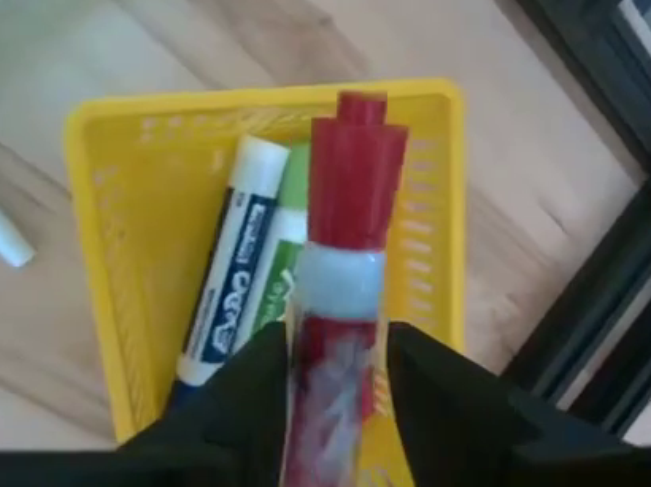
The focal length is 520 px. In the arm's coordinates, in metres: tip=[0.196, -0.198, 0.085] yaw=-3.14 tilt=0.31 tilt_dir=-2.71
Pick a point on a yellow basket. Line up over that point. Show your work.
Yellow basket: pixel (121, 184)
Going straight down, the gripper lands at: (337, 337)
Offset right in the picture ≈ -0.044 m
Offset up in the picture ≈ 0.024 m
Picture right, in the arm's axes = (cos(yaw), sin(yaw)) = (cos(-3.14), sin(-3.14)) = (-1.000, -0.002)
Picture up, in the arm's axes = (-sin(yaw), cos(yaw)) = (0.002, -1.000)
Move = offset right * picture right + offset up * picture up = -0.044 * (-1.000, -0.002) + 0.024 * (0.002, -1.000) = (0.044, -0.024) m
New position = tip + move = (0.196, -0.198) + (0.044, -0.024) = (0.240, -0.222) m
Length of the move = sqrt(0.044^2 + (-0.024)^2) = 0.050 m
Lined up to begin with (within 0.02 m)? 0.050 >= 0.02, so no
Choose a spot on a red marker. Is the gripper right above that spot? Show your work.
Red marker: pixel (337, 294)
Going straight down, the gripper lands at: (337, 337)
Offset right in the picture ≈ -0.007 m
Offset up in the picture ≈ 0.015 m
Picture right, in the arm's axes = (cos(yaw), sin(yaw)) = (cos(-3.14), sin(-3.14)) = (-1.000, -0.002)
Picture up, in the arm's axes = (-sin(yaw), cos(yaw)) = (0.002, -1.000)
Move = offset right * picture right + offset up * picture up = -0.007 * (-1.000, -0.002) + 0.015 * (0.002, -1.000) = (0.007, -0.015) m
New position = tip + move = (0.196, -0.198) + (0.007, -0.015) = (0.203, -0.213) m
Length of the move = sqrt(0.007^2 + (-0.015)^2) = 0.017 m
Lined up (within 0.02 m)? 0.017 < 0.02, so yes
